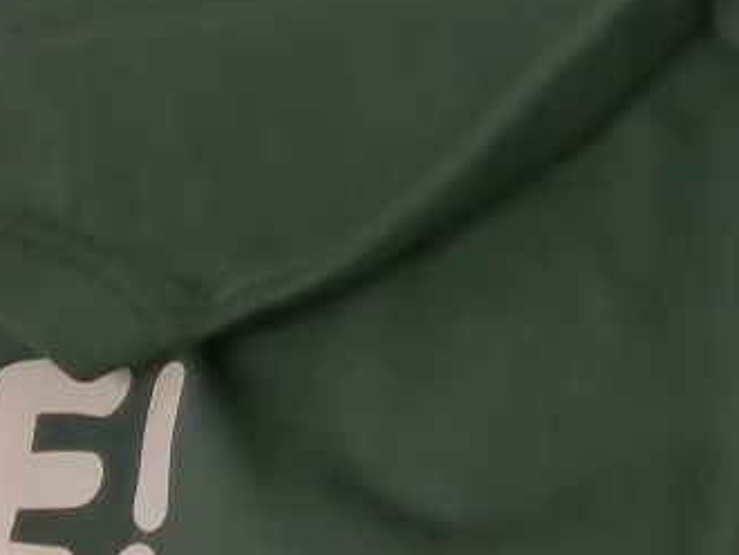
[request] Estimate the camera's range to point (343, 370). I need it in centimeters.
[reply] The depth is 27.7 centimeters.
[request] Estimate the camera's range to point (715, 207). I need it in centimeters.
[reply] The depth is 24.9 centimeters.
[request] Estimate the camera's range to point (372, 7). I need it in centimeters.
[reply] The depth is 30.5 centimeters.
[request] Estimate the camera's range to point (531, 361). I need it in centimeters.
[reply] The depth is 25.7 centimeters.
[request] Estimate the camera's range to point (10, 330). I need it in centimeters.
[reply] The depth is 32.6 centimeters.
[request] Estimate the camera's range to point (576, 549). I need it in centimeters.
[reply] The depth is 23.8 centimeters.
